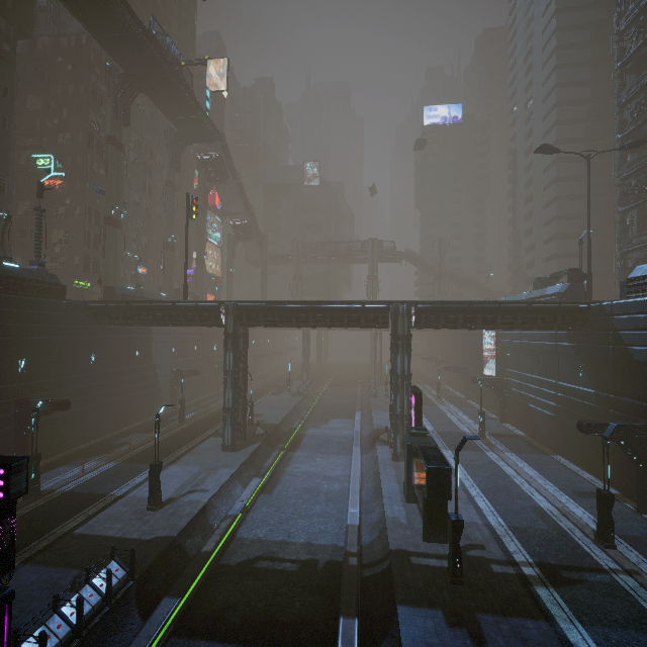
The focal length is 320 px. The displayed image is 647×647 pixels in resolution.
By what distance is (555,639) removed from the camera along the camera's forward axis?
10.4 metres

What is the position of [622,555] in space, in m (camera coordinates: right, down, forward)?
(13.27, 10.30, 14.37)

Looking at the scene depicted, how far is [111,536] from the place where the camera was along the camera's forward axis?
15.3m

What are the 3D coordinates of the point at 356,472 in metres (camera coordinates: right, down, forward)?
(2.37, 10.77, 23.38)

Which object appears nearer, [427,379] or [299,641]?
[299,641]

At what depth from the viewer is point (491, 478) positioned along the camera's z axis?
71.7ft

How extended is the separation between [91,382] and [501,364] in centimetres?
4191

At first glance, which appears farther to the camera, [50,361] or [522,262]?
[522,262]

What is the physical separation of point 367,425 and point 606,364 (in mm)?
22391

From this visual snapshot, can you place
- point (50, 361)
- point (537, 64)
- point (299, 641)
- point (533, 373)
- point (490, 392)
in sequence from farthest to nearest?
point (537, 64) > point (490, 392) > point (533, 373) > point (50, 361) > point (299, 641)

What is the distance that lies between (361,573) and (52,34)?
208 ft

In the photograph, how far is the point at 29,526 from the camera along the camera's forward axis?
16.0 metres

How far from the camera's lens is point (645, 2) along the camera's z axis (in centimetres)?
3198

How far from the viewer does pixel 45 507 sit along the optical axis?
17594mm

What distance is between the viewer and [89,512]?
17.3 m

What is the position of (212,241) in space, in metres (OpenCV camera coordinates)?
(-24.83, -18.48, 72.56)

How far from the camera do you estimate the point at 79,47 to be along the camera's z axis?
3916cm

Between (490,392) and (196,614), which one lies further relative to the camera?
(490,392)

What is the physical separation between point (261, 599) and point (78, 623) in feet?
20.4

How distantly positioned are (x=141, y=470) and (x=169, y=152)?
43.4 metres

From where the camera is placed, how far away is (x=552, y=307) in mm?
22875

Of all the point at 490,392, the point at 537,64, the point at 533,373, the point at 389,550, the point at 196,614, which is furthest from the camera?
the point at 537,64

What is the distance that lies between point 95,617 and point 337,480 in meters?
15.5
